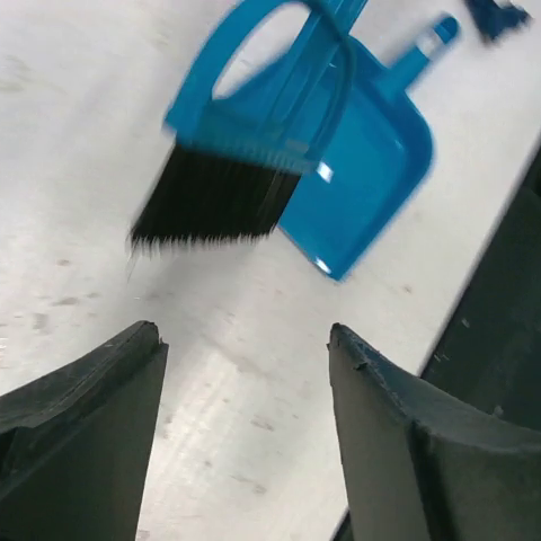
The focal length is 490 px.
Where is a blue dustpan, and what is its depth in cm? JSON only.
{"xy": [351, 196], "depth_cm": 31.4}
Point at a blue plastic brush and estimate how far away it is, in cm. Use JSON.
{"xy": [240, 158], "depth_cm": 14.4}
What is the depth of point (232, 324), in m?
0.288
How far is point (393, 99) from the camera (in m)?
0.312
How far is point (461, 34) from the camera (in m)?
0.349
